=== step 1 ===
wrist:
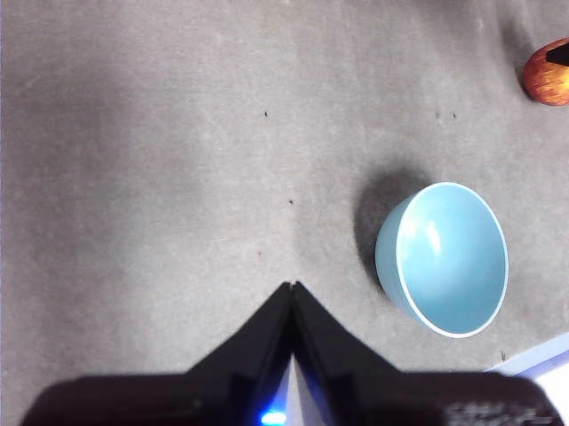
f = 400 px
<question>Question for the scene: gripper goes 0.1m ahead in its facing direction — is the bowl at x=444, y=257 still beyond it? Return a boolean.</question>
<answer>True</answer>
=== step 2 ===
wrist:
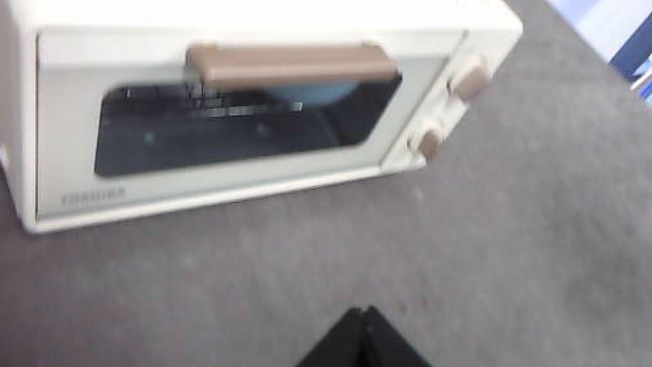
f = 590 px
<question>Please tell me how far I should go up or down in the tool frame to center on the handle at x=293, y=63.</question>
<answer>0.026m up.</answer>
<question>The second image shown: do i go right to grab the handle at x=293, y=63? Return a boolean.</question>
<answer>False</answer>
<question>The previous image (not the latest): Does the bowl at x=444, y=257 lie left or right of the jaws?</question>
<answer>Right.</answer>
